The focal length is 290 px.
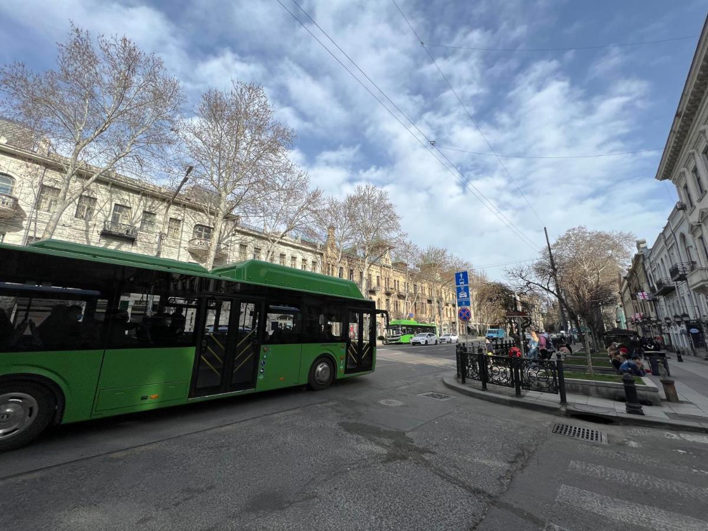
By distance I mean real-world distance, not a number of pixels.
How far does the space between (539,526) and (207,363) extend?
6043 mm

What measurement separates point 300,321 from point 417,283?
165 feet

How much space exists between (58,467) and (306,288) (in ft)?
19.5

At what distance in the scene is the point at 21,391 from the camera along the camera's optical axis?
4289 mm

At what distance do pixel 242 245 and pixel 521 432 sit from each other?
28.5 metres

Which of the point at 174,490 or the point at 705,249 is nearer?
the point at 174,490

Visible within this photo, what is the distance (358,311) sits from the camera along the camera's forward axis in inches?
388

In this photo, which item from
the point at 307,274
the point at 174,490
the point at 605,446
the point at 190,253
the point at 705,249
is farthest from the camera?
the point at 190,253

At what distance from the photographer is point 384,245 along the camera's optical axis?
3494 centimetres

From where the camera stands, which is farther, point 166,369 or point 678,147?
point 678,147

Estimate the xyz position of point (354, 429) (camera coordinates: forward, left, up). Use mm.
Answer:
(5301, -5, -2987)

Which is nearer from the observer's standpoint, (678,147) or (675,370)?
(675,370)

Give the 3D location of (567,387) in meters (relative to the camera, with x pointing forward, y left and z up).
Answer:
(8.51, -6.22, -3.57)

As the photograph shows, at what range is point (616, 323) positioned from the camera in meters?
68.1

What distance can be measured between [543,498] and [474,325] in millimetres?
79033

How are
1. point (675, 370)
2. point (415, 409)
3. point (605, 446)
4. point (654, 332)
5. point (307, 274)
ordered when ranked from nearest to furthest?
point (605, 446)
point (415, 409)
point (307, 274)
point (675, 370)
point (654, 332)

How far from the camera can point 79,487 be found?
3213 millimetres

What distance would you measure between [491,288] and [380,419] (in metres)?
18.4

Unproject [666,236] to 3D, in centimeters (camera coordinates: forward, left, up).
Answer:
(2444, -2623, 240)

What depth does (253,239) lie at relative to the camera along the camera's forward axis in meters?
30.7

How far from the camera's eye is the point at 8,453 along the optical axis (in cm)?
403

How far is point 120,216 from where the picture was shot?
868 inches

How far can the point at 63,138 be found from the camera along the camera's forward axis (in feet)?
50.1
